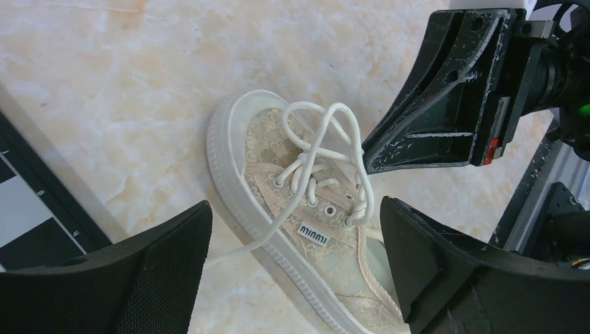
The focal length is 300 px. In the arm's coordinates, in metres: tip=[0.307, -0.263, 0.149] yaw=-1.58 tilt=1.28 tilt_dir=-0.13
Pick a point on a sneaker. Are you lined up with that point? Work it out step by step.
Sneaker: at (293, 201)
Going straight down, the gripper lands at: (242, 242)
Error right in the image ≈ 0.020 m
Error up in the image ≈ 0.020 m
Image right, in the arm's axes = (cos(yaw), sin(yaw)) = (cos(-1.58), sin(-1.58)) = (-0.009, -1.000)
Image up, in the arm's axes = (-sin(yaw), cos(yaw)) = (1.000, -0.009)
Move = error right · image right + error up · image up = 0.020 · (-0.009, -1.000) + 0.020 · (1.000, -0.009) = (0.020, -0.020) m
New position = tip + move = (0.307, -0.263) + (0.020, -0.020) = (0.327, -0.283) m
Distance to move = √(0.020² + (-0.020)²) = 0.028 m
Lined up (within 0.02 m)? 0.028 ≥ 0.02, so no
